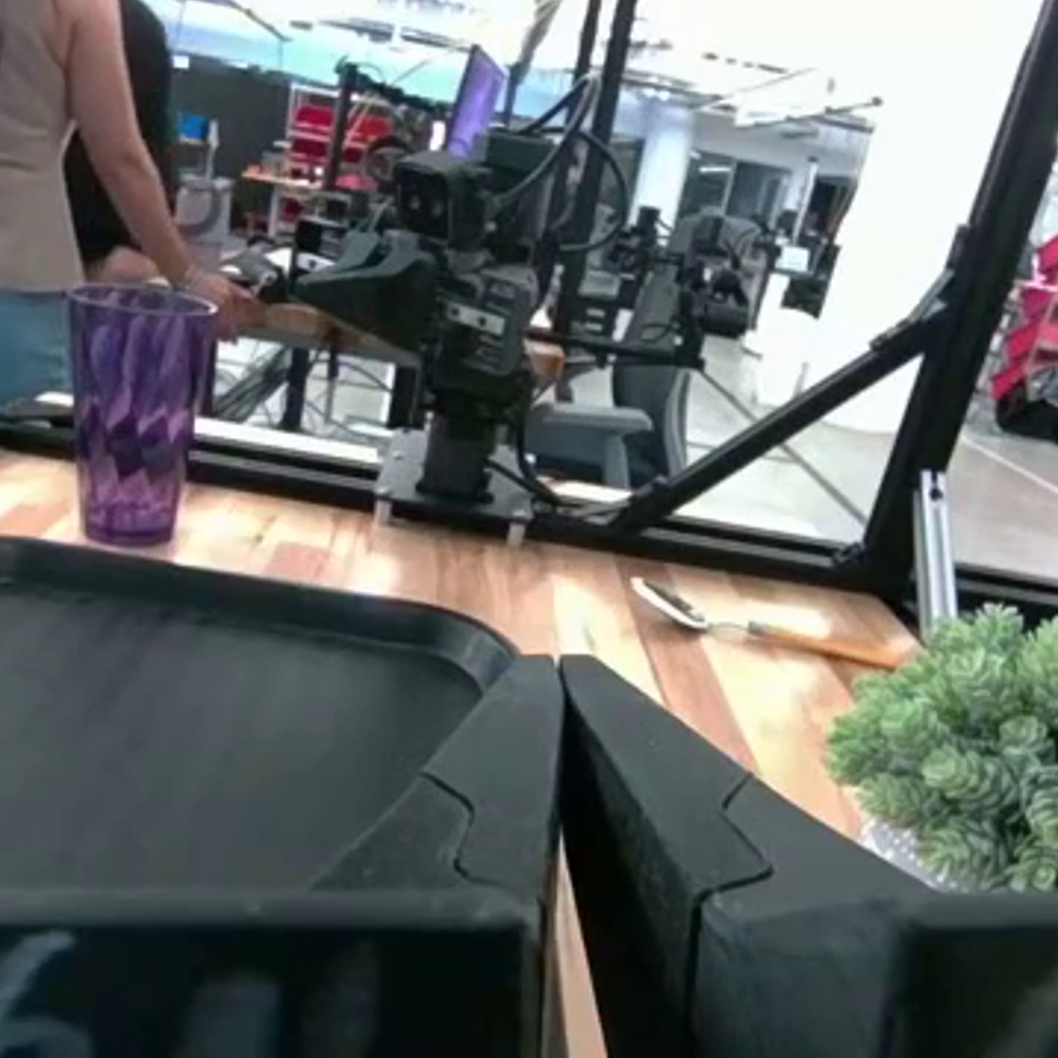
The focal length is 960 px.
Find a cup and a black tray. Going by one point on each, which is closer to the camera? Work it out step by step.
Cup: at (139, 322), depth ≈ 57.8 cm
Black tray: at (42, 717), depth ≈ 43.5 cm
Depths: 43.5 < 57.8
Answer: black tray
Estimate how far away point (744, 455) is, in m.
0.76
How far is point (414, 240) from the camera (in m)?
0.59
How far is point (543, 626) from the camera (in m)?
0.63
